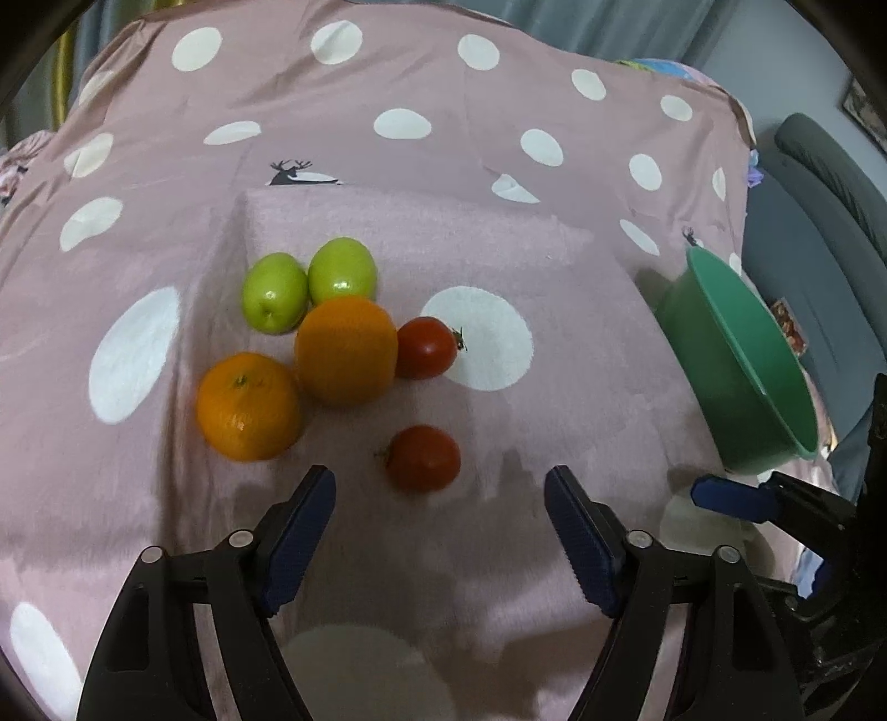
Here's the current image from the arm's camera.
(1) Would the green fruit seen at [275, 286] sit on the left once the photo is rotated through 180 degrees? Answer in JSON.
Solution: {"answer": "no"}
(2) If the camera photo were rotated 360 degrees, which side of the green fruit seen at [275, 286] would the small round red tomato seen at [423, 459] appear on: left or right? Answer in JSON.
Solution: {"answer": "right"}
